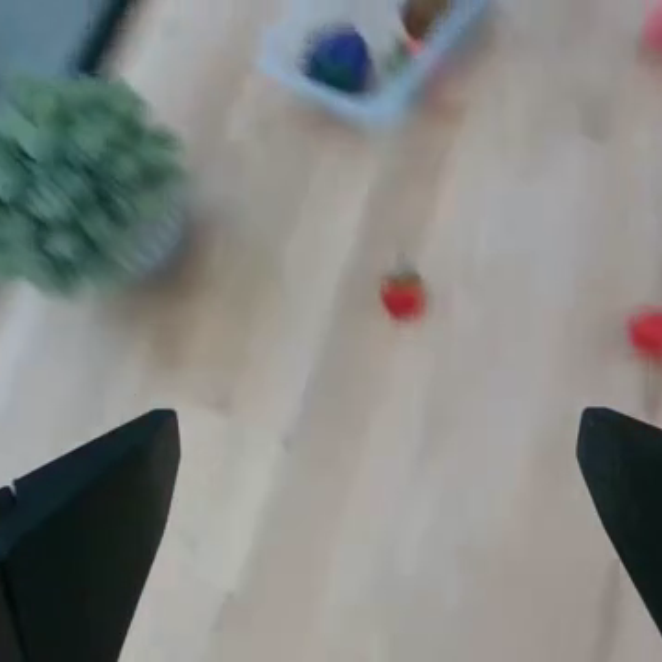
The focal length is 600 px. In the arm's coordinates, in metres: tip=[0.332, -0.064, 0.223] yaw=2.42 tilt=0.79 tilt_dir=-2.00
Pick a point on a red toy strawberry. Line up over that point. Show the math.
Red toy strawberry: at (405, 296)
Spot straight below the gripper: (472, 535)
Error right in the picture ~ -0.027 m
Error up in the picture ~ 0.137 m
Picture right, in the arm's axes = (cos(yaw), sin(yaw)) = (cos(2.42), sin(2.42)) = (-0.751, 0.661)
Picture up, in the arm's axes = (-sin(yaw), cos(yaw)) = (-0.661, -0.751)
Move = error right * picture right + error up * picture up = -0.027 * (-0.751, 0.661) + 0.137 * (-0.661, -0.751) = (-0.070, -0.121) m
Goal = tip + move = (0.332, -0.064) + (-0.070, -0.121) = (0.262, -0.185) m
Length of the move = sqrt((-0.070)**2 + (-0.121)**2) = 0.140 m
Already lined up (within 0.02 m)? 0.140 >= 0.02, so no
